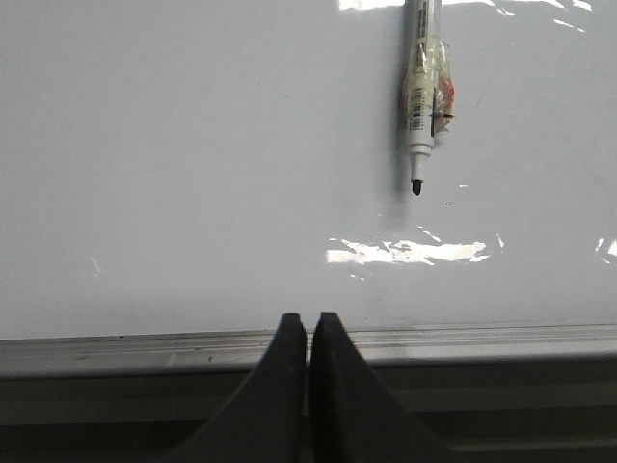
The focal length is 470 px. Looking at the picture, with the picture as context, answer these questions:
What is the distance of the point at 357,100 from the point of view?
277 millimetres

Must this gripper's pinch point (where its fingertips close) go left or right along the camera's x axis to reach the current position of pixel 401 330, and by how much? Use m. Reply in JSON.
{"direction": "right", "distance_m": 0.051}

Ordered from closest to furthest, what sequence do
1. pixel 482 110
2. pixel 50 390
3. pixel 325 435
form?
pixel 325 435
pixel 50 390
pixel 482 110

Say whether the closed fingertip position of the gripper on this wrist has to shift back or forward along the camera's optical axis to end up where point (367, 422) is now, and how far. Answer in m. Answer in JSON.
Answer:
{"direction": "back", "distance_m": 0.045}

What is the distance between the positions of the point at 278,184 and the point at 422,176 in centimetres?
8.0

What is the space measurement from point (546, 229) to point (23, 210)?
0.290 meters

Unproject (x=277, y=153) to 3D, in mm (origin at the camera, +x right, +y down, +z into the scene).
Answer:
(-18, -33, 271)

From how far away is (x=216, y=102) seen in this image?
0.903 feet

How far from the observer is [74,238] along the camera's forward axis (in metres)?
0.262

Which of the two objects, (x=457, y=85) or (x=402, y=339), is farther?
(x=457, y=85)

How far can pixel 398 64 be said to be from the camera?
0.282 meters

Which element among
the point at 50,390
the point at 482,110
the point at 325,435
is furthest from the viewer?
the point at 482,110

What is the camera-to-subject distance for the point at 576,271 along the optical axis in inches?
10.49

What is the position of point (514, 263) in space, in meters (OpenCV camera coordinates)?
(0.114, 0.029, 0.266)

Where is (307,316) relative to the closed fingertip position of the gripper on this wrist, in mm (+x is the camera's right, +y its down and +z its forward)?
(-1, 24, 143)

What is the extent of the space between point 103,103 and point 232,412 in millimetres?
245

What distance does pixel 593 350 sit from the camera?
0.255 meters

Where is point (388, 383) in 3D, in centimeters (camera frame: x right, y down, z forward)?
(4.2, 9.2, 25.7)

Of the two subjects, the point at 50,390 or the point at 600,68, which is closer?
the point at 50,390

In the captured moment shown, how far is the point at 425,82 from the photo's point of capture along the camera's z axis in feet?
0.833

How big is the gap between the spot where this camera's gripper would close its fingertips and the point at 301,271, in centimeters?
14.6

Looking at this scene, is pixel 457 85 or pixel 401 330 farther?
pixel 457 85

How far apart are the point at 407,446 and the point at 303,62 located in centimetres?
24.7

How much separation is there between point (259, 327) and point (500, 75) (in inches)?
7.90

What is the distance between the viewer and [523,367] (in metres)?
0.256

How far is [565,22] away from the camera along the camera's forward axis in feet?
0.942

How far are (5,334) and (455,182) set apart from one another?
258mm
